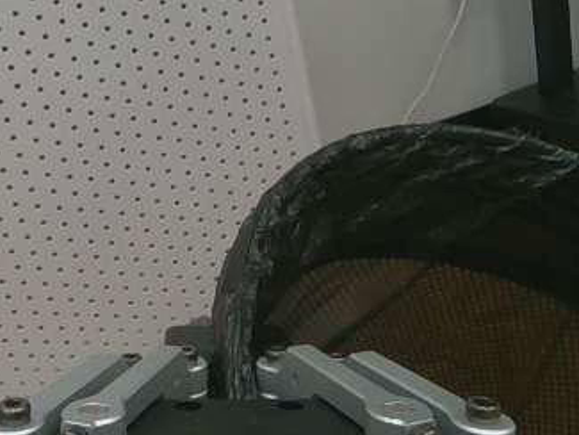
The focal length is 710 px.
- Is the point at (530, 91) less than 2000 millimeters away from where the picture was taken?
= Yes
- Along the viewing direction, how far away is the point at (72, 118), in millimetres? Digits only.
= 574
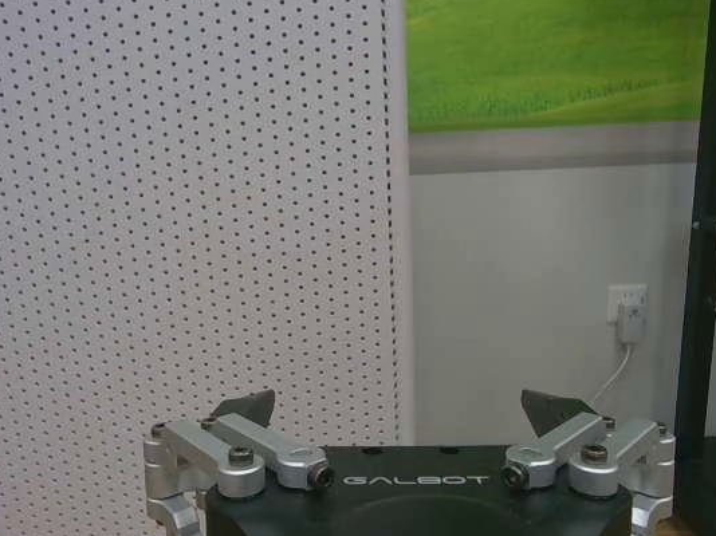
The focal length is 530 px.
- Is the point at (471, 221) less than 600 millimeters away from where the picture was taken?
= No
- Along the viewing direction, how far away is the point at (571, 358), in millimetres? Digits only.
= 1173
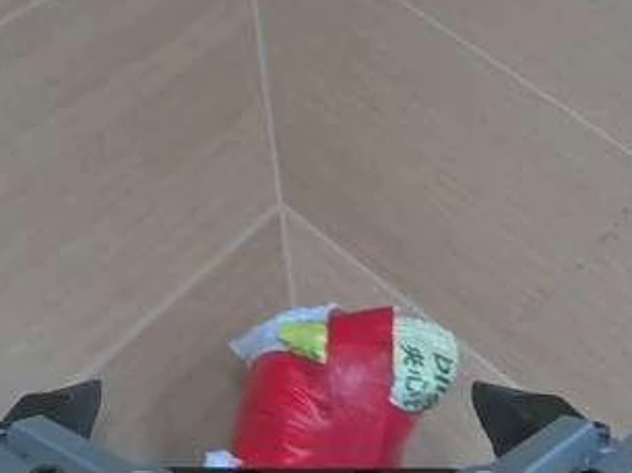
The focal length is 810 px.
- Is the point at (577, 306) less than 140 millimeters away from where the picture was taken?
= No
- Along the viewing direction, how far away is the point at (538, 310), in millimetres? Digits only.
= 295
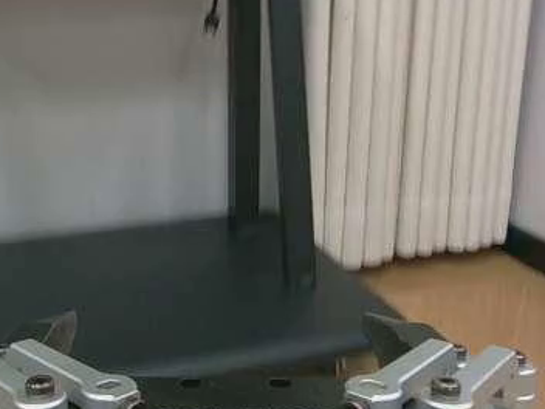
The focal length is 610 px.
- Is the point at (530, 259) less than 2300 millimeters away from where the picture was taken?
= Yes
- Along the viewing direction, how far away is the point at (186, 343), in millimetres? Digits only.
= 690
